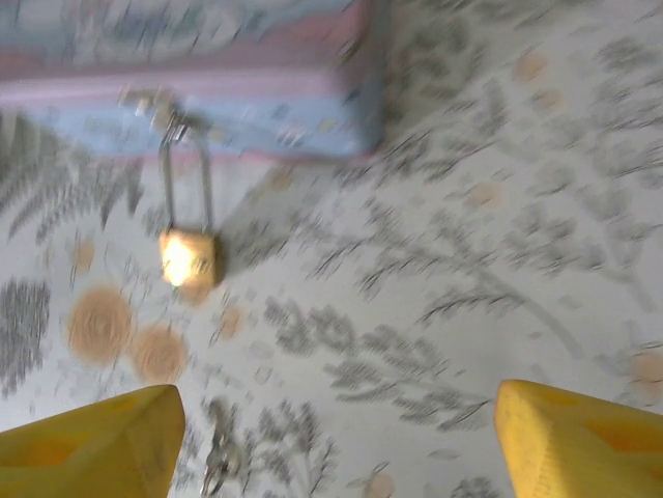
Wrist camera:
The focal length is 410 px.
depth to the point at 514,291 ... 17.1 cm
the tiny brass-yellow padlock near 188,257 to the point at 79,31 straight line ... 10.1 cm
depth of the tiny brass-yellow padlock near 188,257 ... 19.0 cm
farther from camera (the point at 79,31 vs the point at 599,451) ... The point at 79,31
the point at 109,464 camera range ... 6.5 cm
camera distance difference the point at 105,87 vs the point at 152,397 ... 7.1 cm
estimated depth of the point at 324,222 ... 19.7 cm
